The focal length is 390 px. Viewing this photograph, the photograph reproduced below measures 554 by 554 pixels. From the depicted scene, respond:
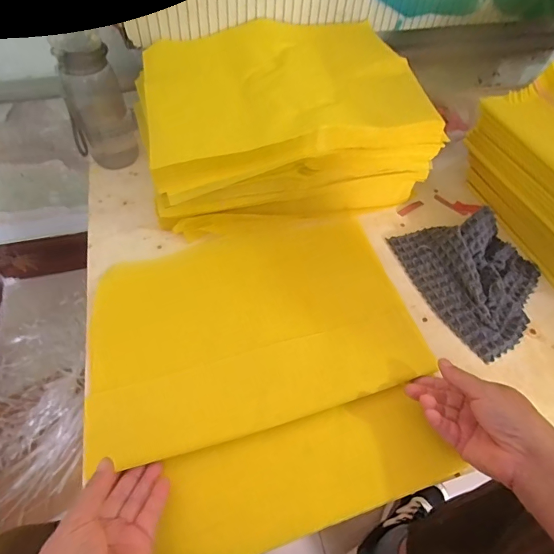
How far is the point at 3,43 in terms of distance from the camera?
0.626m

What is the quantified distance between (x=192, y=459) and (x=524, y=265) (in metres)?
0.482

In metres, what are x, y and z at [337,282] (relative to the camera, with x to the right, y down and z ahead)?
(0.076, 0.007, 0.488)

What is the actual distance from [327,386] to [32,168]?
741mm

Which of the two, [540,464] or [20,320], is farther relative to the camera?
[20,320]

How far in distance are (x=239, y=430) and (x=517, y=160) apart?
1.513 feet

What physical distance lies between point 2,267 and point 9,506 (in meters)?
0.538

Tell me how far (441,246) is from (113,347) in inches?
16.85

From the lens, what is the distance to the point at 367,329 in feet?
1.474

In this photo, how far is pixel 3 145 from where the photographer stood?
0.731 metres

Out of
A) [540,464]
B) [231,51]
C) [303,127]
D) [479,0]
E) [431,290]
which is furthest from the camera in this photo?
[479,0]

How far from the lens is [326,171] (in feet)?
1.657

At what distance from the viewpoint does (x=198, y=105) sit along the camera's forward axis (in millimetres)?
492

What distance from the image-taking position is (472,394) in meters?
0.350

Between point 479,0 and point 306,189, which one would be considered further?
point 479,0

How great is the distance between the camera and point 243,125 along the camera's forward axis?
1.513ft

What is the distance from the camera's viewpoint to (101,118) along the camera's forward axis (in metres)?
0.574

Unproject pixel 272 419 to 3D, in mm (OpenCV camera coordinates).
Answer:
(-5, 145, 394)

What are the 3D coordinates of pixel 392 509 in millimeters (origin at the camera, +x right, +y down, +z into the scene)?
(199, 398, 667)

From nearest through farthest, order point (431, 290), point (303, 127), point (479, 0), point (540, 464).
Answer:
point (540, 464) < point (303, 127) < point (431, 290) < point (479, 0)

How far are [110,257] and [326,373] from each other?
321 millimetres

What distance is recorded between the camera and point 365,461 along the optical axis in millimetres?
376

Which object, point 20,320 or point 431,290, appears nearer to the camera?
point 431,290
